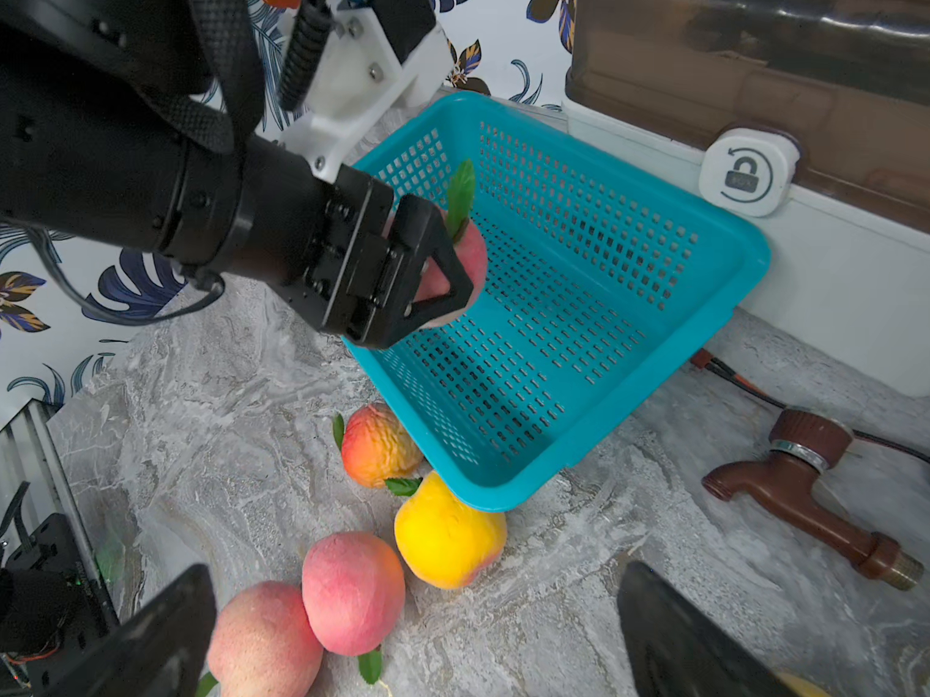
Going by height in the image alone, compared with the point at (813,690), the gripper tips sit higher.
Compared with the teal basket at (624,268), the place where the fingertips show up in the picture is lower.
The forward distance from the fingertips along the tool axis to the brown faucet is 0.159 m.
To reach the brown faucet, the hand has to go right.
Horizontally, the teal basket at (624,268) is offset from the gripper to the right.
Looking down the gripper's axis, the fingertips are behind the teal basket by 0.308 m.
